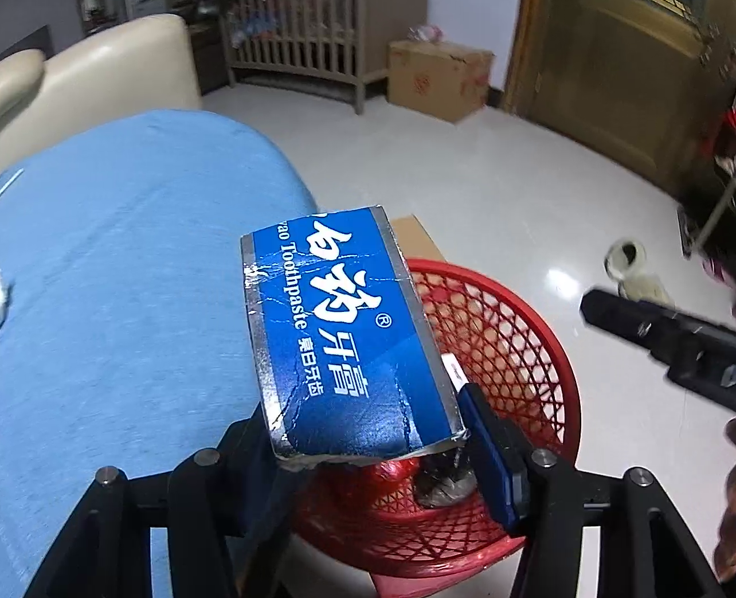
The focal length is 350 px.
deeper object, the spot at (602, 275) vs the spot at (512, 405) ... The spot at (602, 275).
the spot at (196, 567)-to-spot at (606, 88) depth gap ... 131.8 centimeters.
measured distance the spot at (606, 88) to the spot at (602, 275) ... 123.1 centimeters.
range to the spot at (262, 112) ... 179.7 centimeters.
